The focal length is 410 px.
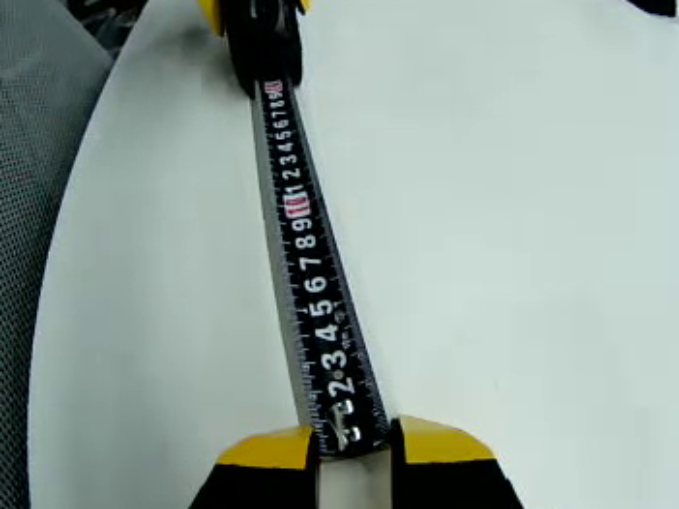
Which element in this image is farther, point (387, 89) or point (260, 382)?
point (387, 89)

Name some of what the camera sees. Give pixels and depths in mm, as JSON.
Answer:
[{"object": "blade", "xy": [304, 264], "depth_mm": 156}]

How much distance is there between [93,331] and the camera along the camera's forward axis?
15.5 cm

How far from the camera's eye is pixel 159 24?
34.6 centimetres

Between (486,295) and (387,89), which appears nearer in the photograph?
(486,295)

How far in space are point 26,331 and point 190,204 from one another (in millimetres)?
127

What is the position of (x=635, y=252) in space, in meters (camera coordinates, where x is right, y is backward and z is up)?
(0.138, -0.156, -0.001)

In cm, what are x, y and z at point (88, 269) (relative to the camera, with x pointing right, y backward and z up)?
(-12.3, -17.5, -0.9)

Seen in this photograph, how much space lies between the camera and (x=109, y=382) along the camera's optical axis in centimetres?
14.2

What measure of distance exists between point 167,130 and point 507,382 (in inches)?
8.96

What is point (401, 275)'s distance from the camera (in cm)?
16.1

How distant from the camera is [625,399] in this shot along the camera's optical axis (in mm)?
121

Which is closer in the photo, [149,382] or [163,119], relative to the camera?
[149,382]

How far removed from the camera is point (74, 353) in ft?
0.491

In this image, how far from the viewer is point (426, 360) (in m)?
0.141

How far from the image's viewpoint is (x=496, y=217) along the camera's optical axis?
17.4 centimetres

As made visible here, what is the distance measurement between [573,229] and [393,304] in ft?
0.303

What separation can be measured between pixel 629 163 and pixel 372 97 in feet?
0.518
